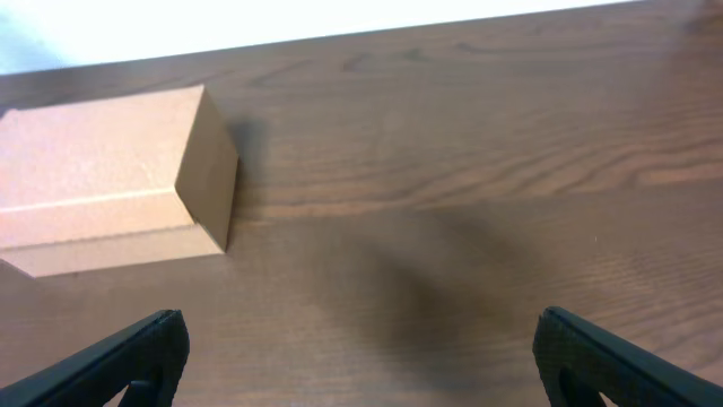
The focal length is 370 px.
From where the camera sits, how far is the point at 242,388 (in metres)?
0.278

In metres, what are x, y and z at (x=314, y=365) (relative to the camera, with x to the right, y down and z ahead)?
(-0.034, 0.127, 0.284)

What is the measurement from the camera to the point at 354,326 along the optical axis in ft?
0.985

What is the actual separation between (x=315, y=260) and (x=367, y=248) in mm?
50

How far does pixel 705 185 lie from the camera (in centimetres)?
35.1

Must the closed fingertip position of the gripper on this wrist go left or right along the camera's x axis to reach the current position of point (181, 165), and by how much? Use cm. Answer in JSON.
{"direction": "left", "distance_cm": 13.8}

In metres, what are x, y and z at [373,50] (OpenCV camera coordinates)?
(0.023, -0.225, 0.543)

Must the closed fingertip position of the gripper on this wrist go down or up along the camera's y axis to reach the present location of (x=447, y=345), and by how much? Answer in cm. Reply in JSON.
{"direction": "down", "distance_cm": 7.7}

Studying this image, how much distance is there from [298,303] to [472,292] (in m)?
0.149

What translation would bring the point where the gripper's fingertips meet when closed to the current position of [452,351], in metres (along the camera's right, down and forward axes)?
(0.073, 0.080, 0.187)

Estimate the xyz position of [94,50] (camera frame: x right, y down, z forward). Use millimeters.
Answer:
(-416, -239, 572)

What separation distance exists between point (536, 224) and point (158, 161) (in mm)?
333

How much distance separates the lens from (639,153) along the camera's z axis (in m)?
0.383

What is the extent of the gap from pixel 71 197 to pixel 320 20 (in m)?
0.430

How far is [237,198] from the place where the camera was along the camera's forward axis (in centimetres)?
39.4

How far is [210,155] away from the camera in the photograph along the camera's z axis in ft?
1.137

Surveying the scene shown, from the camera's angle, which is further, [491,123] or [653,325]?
[491,123]

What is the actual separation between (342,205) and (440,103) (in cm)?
19.2

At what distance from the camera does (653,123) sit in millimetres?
407

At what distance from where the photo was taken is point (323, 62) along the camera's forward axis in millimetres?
535

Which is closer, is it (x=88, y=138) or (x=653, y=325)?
(x=653, y=325)

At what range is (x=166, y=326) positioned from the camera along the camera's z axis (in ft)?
0.288

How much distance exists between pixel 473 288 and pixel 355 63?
362mm

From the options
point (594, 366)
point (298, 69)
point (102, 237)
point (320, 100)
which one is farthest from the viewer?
point (298, 69)

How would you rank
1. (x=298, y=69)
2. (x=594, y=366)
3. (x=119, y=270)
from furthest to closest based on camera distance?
(x=298, y=69)
(x=119, y=270)
(x=594, y=366)

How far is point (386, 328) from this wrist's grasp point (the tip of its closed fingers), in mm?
214

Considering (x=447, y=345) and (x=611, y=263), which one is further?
(x=611, y=263)
